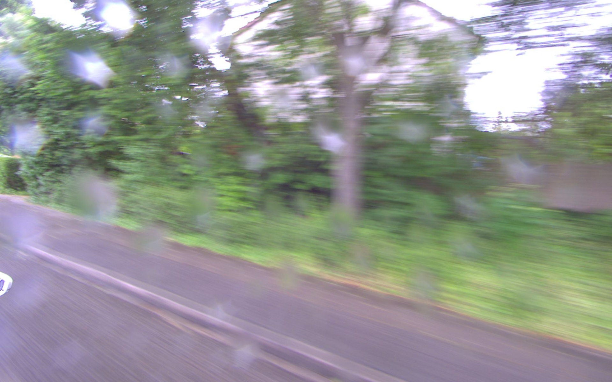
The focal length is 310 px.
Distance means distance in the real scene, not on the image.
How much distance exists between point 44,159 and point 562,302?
43.4 feet

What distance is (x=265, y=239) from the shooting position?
6.06 m

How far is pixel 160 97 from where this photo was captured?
673cm

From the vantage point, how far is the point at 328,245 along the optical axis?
18.1ft

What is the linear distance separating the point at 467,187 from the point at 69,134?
420 inches

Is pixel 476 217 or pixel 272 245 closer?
pixel 272 245

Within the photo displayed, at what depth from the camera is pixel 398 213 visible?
633cm

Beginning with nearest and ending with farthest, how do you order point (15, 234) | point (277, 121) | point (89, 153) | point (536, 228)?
point (536, 228)
point (15, 234)
point (277, 121)
point (89, 153)

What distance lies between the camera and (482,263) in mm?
5897

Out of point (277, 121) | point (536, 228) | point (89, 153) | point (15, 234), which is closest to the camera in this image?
point (536, 228)

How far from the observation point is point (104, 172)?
10339mm

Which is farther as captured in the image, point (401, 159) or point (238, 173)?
point (238, 173)

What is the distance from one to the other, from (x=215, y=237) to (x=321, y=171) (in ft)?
9.90

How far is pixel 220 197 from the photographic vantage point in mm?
7295

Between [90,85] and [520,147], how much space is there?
10.6 meters

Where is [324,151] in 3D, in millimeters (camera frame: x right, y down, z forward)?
(395, -1103, 7495)

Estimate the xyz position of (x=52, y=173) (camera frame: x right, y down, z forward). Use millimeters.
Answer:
(-7888, -785, 9749)

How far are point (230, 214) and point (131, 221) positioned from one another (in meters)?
2.89

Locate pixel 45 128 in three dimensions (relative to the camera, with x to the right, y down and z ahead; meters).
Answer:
(-7.64, -2.01, 9.16)

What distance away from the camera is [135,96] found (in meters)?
7.37

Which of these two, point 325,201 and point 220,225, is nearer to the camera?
point 220,225

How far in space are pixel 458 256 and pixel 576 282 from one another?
1.84 m

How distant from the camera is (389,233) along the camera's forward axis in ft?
20.9
